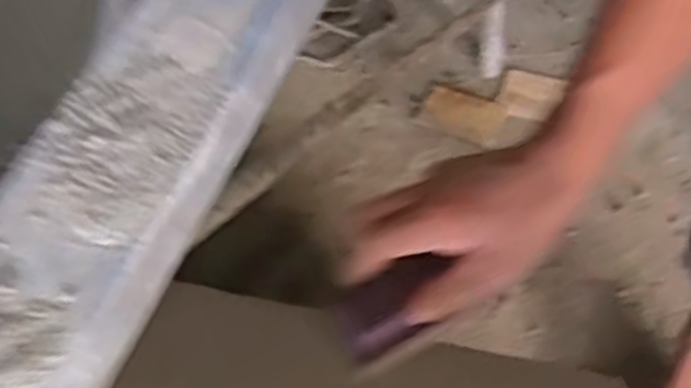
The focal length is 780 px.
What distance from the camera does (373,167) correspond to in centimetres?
146.6

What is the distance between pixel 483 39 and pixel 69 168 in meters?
1.296

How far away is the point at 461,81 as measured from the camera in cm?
154.4

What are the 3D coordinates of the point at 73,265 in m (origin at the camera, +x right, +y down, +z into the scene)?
(-0.111, 0.029, 0.342)

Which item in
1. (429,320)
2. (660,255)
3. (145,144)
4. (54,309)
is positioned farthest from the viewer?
(660,255)

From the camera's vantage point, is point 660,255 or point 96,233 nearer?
point 96,233

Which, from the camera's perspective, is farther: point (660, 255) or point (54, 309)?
point (660, 255)

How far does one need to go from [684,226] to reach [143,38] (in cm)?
118.3

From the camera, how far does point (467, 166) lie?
471mm

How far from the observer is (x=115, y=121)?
1.224ft

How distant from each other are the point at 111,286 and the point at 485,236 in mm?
207

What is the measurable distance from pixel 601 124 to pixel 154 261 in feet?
0.838

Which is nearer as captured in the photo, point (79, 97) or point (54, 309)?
point (54, 309)

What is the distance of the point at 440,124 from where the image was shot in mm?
1485

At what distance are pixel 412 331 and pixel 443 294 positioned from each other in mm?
32

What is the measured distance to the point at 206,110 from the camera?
1.223ft

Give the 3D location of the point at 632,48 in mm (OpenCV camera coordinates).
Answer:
(163, -83, 423)

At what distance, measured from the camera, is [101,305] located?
0.331m

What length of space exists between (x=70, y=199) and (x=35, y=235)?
0.020 meters

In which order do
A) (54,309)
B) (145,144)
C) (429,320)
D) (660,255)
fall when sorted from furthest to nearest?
(660,255)
(429,320)
(145,144)
(54,309)

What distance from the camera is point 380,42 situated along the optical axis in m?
1.593

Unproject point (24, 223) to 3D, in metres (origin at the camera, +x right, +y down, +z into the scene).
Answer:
(-0.136, 0.013, 0.355)

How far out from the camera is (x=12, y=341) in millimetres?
325
